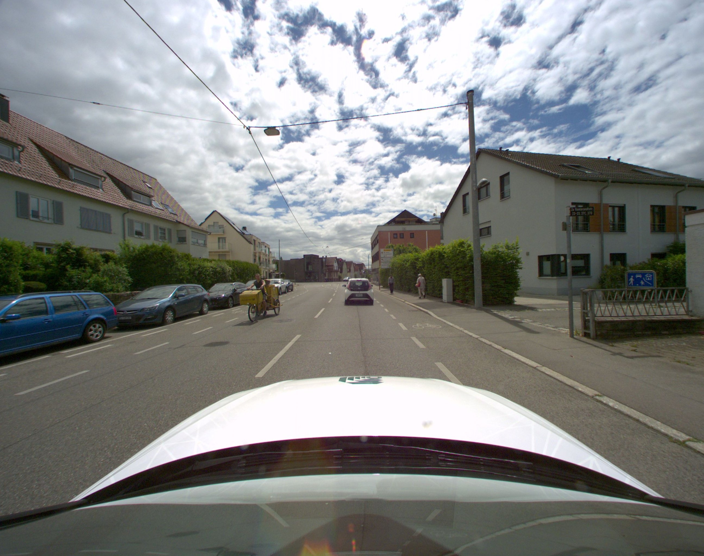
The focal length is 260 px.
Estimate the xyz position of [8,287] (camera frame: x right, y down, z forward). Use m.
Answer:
(-11.17, 0.34, 8.45)

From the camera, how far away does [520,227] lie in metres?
16.8

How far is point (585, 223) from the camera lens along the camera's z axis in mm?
15085

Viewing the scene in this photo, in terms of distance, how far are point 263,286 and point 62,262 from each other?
399 inches

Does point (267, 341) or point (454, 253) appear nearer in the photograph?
point (267, 341)

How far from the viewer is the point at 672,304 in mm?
5966

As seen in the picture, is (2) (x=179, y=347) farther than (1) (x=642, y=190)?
No

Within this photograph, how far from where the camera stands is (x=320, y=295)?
22.5 meters

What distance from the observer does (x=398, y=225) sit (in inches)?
1852

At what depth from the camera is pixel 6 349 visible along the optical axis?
5387 millimetres

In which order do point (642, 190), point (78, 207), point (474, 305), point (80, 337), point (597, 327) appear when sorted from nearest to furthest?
point (597, 327)
point (80, 337)
point (474, 305)
point (642, 190)
point (78, 207)

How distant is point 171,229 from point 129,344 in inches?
1031

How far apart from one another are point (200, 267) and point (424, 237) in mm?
37346

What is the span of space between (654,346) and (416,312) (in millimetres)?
7069

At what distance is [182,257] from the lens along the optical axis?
17.4 m

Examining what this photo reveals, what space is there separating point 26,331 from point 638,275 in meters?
19.9

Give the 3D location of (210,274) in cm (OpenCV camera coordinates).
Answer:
(-1095, -16, 1965)

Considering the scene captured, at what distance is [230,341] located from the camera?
646 centimetres

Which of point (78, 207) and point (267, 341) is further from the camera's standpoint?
point (78, 207)

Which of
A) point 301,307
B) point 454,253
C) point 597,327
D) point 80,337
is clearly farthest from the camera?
point 301,307

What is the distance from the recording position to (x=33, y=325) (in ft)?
19.2

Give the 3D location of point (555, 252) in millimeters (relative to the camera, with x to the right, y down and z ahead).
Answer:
(11011, -1339, 14632)

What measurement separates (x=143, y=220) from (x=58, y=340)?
22992mm
